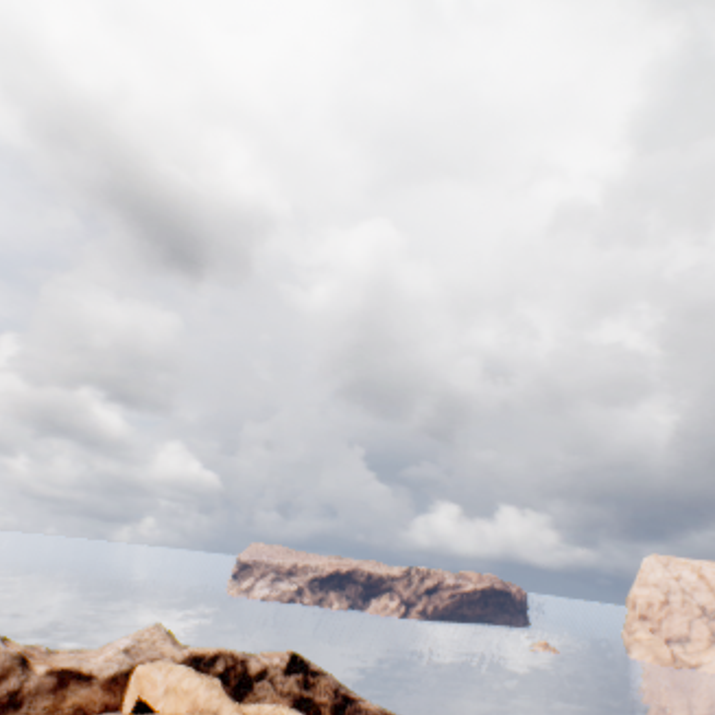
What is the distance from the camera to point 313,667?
74.6m

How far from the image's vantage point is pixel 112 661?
60089mm

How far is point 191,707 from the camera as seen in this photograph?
52.1 meters

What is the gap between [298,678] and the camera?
71.3 meters

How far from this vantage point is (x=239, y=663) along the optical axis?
222ft

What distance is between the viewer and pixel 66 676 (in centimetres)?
5493

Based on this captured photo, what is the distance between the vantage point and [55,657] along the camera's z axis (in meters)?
63.6
